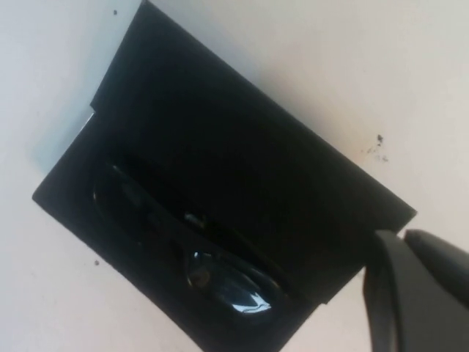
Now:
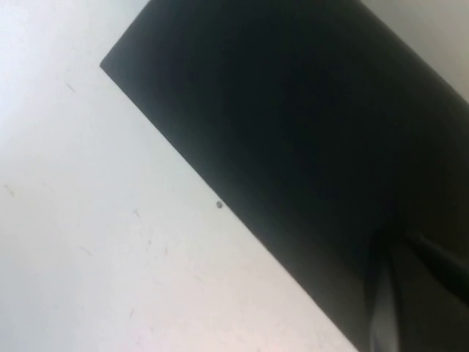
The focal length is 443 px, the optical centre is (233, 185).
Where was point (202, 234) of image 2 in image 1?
[87, 282]
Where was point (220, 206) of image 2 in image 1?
[100, 260]
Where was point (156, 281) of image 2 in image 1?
[48, 323]
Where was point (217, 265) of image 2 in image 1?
[97, 304]
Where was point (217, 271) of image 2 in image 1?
[97, 309]
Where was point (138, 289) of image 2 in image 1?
[32, 332]
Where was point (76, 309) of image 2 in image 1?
out of view
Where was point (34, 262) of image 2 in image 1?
out of view
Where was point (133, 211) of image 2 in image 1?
[32, 270]
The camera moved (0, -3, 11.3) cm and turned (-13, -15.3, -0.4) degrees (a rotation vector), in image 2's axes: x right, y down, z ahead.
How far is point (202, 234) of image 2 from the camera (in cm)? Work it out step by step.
Same point in image 1: (87, 282)
Lens distortion: small
Without the rotation = (87, 282) rotated by (13, 15.3, 0.4) degrees = (212, 177)
Disparity in y = 177 − 234 = -57 px
Pixels from centre = 177 − 185 = -8 px
Depth = (focal length × move down − pixels from centre × move ahead) / disparity = (443 × (-3) − (-8) × 11.3) / (-57) = (-1329 − (-90.4)) / (-57) = -1238.6 / (-57) = 21.7 cm
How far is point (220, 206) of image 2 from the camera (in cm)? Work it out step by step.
Same point in image 1: (100, 260)
Lens distortion: small
Without the rotation = (100, 260) rotated by (13, 15.3, 0.4) degrees = (223, 157)
Disparity in y = 157 − 206 = -49 px
Pixels from centre = 157 − 185 = -28 px
Depth = (focal length × move down − pixels from centre × move ahead) / disparity = (443 × (-3) − (-28) × 11.3) / (-49) = (-1329 − (-316.4)) / (-49) = -1012.6 / (-49) = 20.7 cm
